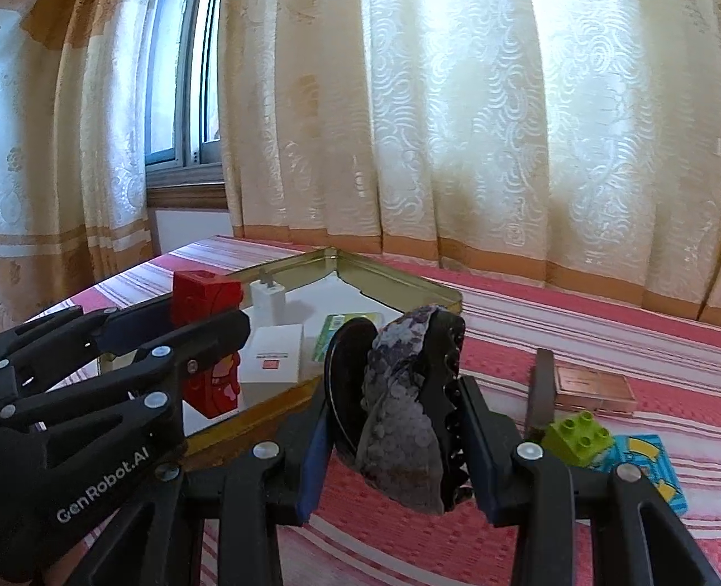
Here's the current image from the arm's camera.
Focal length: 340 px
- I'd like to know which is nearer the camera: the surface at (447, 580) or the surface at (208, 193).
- the surface at (447, 580)
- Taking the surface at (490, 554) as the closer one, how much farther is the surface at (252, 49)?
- 13.2in
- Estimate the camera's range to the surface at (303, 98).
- 18.7in
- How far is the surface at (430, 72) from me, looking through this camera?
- 16.5in
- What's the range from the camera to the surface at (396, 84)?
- 15.2in
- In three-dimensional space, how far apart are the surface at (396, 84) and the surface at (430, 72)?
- 3.2in
